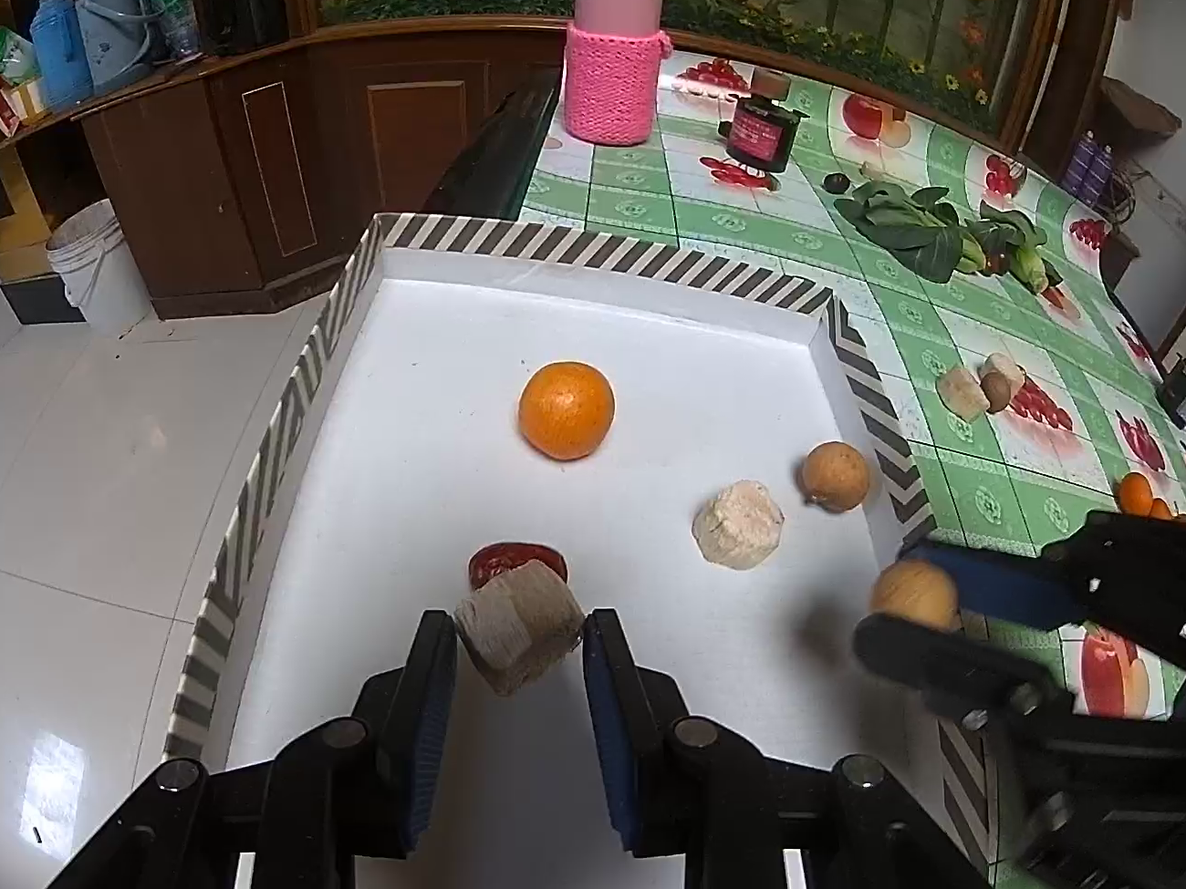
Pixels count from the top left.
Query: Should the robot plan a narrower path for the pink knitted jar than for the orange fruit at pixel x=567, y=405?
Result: no
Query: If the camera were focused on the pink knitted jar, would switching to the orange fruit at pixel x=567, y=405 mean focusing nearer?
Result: yes
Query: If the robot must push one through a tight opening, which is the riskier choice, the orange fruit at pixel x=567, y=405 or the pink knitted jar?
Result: the pink knitted jar
